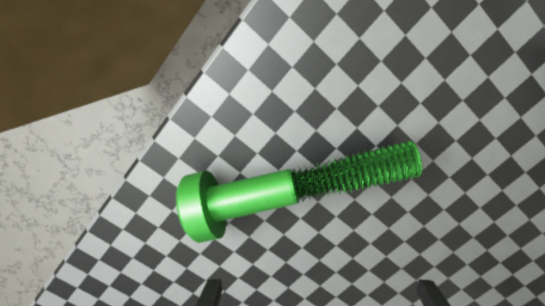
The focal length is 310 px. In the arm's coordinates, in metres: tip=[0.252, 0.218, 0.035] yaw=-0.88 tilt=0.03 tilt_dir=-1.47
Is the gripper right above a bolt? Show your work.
Bolt: pixel (286, 188)
Where the gripper would land: (305, 190)
Offset right in the picture ≈ -0.012 m
Offset up in the picture ≈ 0.015 m
Picture right, in the arm's axes = (cos(yaw), sin(yaw)) = (cos(-0.88), sin(-0.88)) = (0.637, -0.771)
Picture up, in the arm's axes = (-sin(yaw), cos(yaw)) = (0.771, 0.637)
Move = offset right × picture right + offset up × picture up = -0.012 × (0.637, -0.771) + 0.015 × (0.771, 0.637) = (0.004, 0.019) m
New position = tip + move = (0.252, 0.218) + (0.004, 0.019) = (0.256, 0.237) m
Distance to move = √(0.004² + 0.019²) = 0.019 m
Lined up (within 0.02 m)? 0.019 < 0.02, so yes
